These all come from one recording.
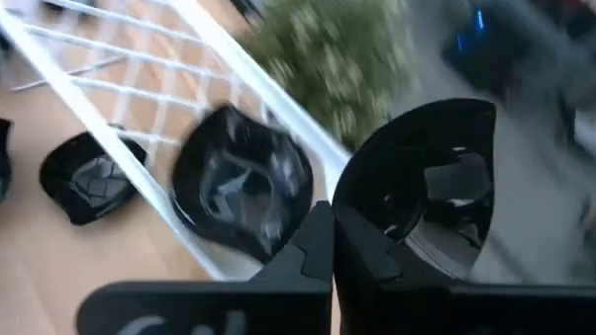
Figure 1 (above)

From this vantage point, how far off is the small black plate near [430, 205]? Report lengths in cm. Maybe 13.0cm.
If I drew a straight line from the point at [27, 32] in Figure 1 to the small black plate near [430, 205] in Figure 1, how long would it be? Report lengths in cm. Estimated: 26.6cm.
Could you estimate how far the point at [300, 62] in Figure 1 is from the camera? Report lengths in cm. Roughly 28.4cm from the viewpoint.
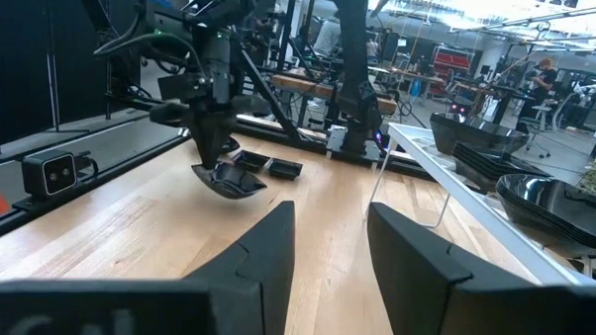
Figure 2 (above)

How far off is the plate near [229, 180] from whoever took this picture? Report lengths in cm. Maybe 45.6cm.
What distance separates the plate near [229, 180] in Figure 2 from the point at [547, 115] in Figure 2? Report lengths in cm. 468.3cm
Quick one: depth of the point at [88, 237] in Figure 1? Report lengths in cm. The camera is 29.6cm from the point at [88, 237] in Figure 1.
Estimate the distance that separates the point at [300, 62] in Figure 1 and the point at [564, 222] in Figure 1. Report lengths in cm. Approximately 254.7cm.
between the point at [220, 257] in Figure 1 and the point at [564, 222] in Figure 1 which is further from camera That's the point at [564, 222] in Figure 1.
